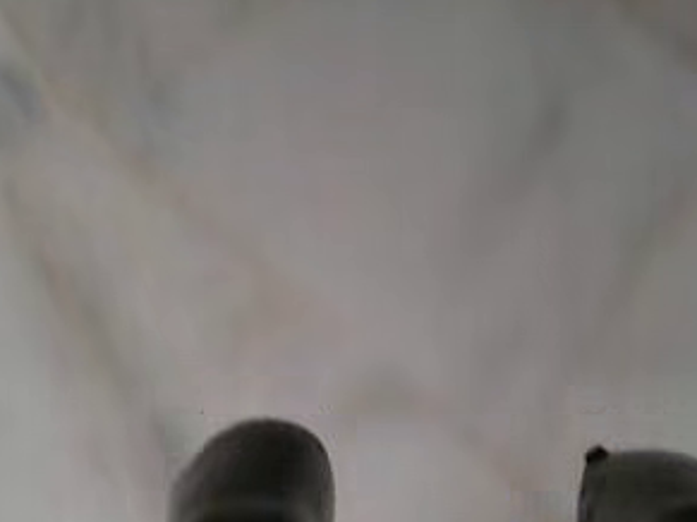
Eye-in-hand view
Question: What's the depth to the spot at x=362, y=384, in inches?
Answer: Around 25.7 in.

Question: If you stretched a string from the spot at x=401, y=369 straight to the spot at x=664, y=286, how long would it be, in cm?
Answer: Close to 18.3 cm.

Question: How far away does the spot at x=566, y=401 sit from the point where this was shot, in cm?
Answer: I'd estimate 63.4 cm.

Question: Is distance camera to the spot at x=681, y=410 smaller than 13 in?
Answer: nope

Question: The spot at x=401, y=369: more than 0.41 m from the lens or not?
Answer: yep

